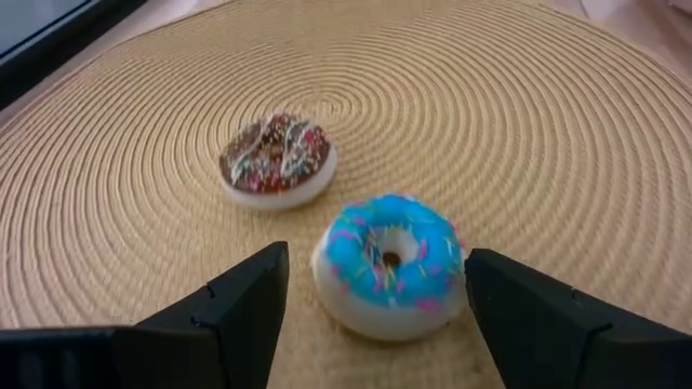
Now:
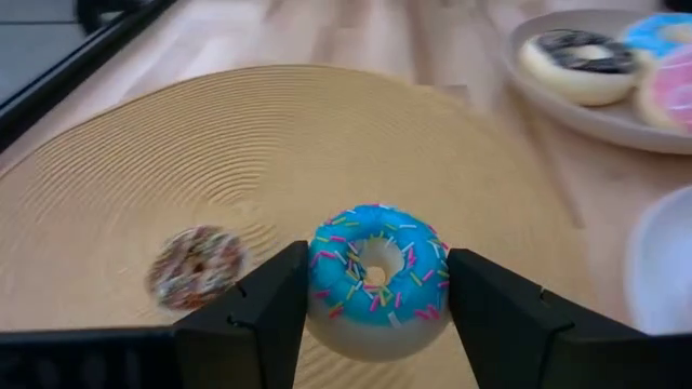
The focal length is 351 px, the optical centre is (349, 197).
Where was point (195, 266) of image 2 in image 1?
[271, 155]
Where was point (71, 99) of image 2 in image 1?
[138, 13]
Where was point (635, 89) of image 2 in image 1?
out of view
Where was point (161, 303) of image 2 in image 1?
[234, 185]
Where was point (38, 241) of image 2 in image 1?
[104, 133]
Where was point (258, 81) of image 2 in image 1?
out of view
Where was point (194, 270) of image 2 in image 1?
[270, 158]
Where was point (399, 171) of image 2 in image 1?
[505, 79]
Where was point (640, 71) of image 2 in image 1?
out of view
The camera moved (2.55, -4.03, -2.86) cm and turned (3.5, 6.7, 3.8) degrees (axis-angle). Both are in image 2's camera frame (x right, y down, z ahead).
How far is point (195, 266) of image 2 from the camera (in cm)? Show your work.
Match in image 1: (271, 155)
Lens distortion: small
Corrected for the turn = (271, 155) rotated by (-3.5, -6.7, -3.8) degrees = (225, 182)
Parallax in y = 182 − 266 = -84 px
Pixels from centre = 182 − 197 = -15 px
Depth = (focal length × move down − pixels from centre × move ahead) ÷ parallax = (351 × (-4.03) − (-15) × (-2.86)) ÷ (-84) = (-1414.53 − 42.9) ÷ (-84) = -1457.43 ÷ (-84) = 17.4 cm
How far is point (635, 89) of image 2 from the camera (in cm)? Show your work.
Match in image 1: out of view, so can't triangulate
Depth ≈ 25.0 cm
